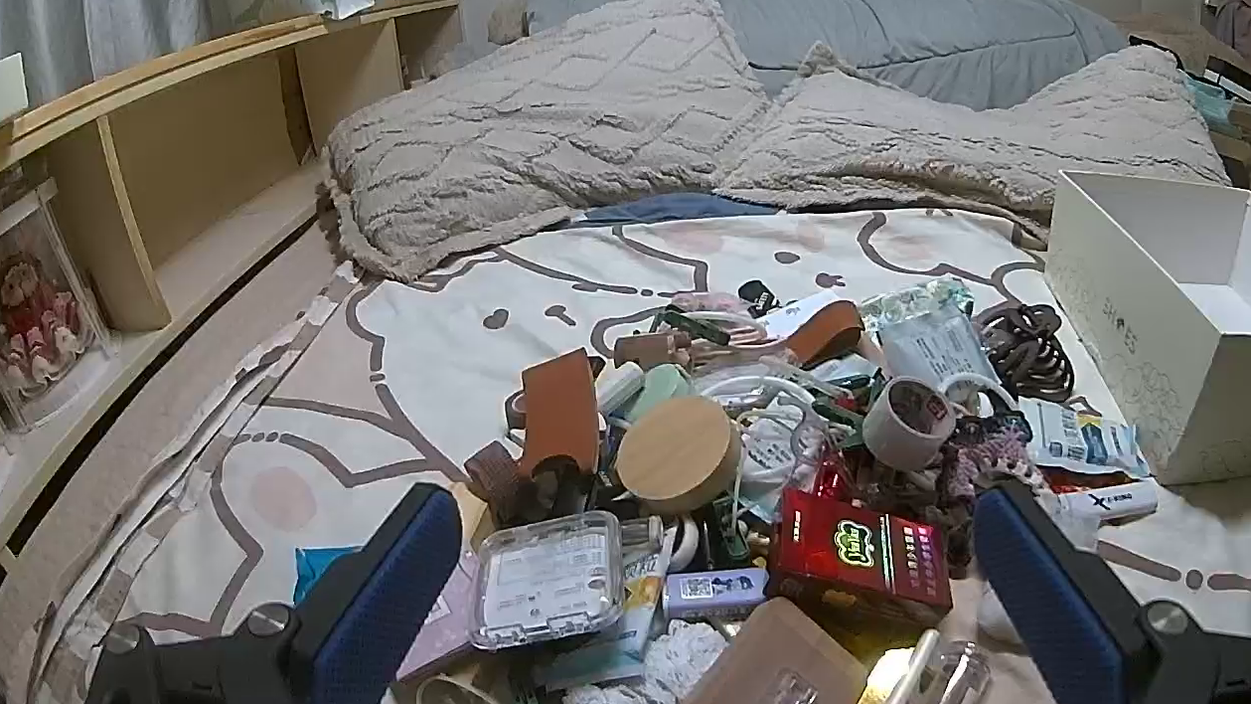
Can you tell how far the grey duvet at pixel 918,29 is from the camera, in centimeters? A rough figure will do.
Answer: 95 centimeters
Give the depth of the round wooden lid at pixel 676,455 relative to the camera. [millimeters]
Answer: 309 millimeters
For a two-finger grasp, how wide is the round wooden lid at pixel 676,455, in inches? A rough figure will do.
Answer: 3 inches
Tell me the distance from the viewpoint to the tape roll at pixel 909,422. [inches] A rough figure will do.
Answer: 12 inches
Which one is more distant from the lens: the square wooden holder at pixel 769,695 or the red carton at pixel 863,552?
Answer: the red carton
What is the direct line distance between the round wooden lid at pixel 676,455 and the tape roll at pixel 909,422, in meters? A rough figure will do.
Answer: 0.13 meters
